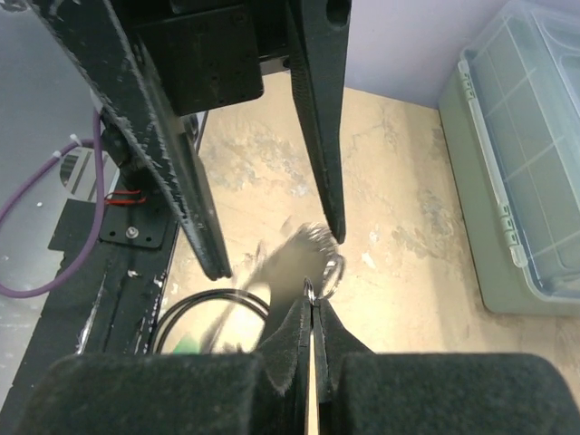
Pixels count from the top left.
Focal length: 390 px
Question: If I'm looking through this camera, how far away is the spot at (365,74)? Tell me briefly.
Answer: 0.690 meters or so.

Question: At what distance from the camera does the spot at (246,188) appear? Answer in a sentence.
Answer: The depth is 0.545 meters.

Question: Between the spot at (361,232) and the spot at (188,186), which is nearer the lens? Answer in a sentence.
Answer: That's the spot at (188,186).

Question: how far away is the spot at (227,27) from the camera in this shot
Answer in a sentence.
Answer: That's 0.146 meters.

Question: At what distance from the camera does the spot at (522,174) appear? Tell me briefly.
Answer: 0.469 meters, roughly.

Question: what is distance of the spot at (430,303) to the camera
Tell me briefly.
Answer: Roughly 0.515 meters.

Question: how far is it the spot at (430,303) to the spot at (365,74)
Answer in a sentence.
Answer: It comes to 0.411 meters.

